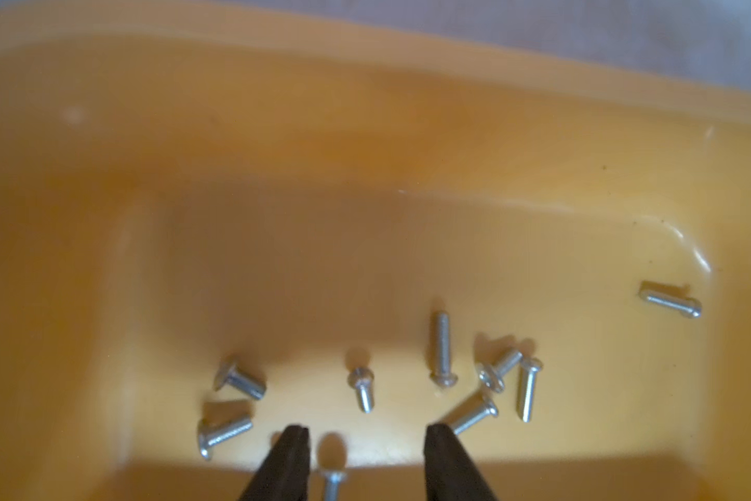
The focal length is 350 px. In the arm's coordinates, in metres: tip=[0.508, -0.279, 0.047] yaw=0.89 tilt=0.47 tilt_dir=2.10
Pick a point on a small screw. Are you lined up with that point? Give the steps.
Small screw: at (442, 376)
Going straight down, the gripper lands at: (350, 401)
Offset right in the image ≈ 0.033 m
Offset up in the image ≈ 0.007 m
Image right, in the arm's axes = (cos(yaw), sin(yaw)) = (cos(0.89), sin(0.89)) = (0.629, 0.777)
Image up, in the arm's axes = (-sin(yaw), cos(yaw)) = (-0.777, 0.629)
Move = offset right × image right + offset up × image up = 0.033 × (0.629, 0.777) + 0.007 × (-0.777, 0.629) = (0.015, 0.030) m
New position = tip + move = (0.508, -0.279) + (0.015, 0.030) = (0.523, -0.249) m
Distance to move = √(0.015² + 0.030²) = 0.034 m
Lined up (within 0.02 m)? 0.034 ≥ 0.02, so no
